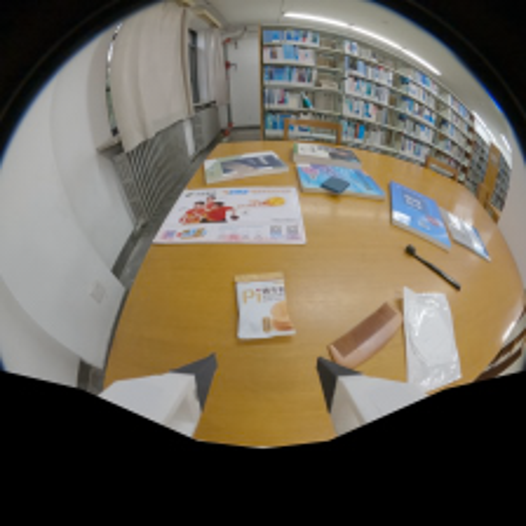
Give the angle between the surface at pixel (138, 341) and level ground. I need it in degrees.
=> 0
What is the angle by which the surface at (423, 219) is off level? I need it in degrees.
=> 1
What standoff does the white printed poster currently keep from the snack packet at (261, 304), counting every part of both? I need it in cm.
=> 8.6
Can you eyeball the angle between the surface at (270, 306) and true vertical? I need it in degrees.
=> 86
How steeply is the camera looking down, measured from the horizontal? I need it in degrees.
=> 49
